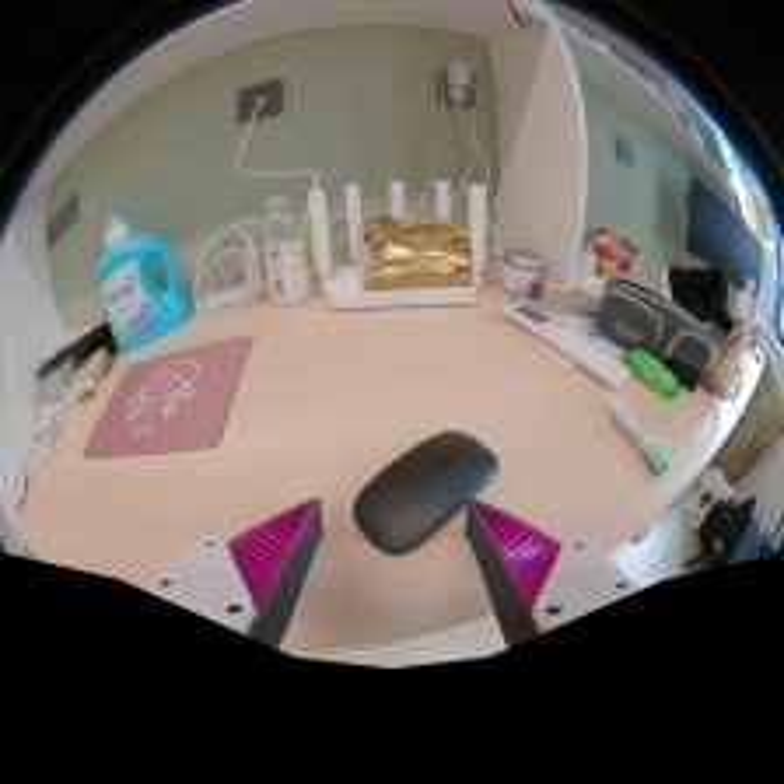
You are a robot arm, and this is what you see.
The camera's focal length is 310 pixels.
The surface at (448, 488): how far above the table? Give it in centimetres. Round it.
Relative to the table, the height of the surface at (448, 488) is 2 cm.
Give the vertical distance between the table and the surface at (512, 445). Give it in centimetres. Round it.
Measured up from the table, the surface at (512, 445) is at 0 cm.
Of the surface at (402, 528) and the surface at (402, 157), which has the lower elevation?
Of the surface at (402, 528) and the surface at (402, 157), the surface at (402, 528) is lower.
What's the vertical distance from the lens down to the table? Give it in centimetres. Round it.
The camera is 20 cm above the table.
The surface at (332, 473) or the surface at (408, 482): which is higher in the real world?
The one that's higher is the surface at (408, 482).
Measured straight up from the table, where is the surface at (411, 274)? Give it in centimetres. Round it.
The surface at (411, 274) is 6 cm above the table.
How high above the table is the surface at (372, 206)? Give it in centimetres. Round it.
Relative to the table, the height of the surface at (372, 206) is 13 cm.
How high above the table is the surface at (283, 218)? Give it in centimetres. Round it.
Relative to the table, the height of the surface at (283, 218) is 15 cm.
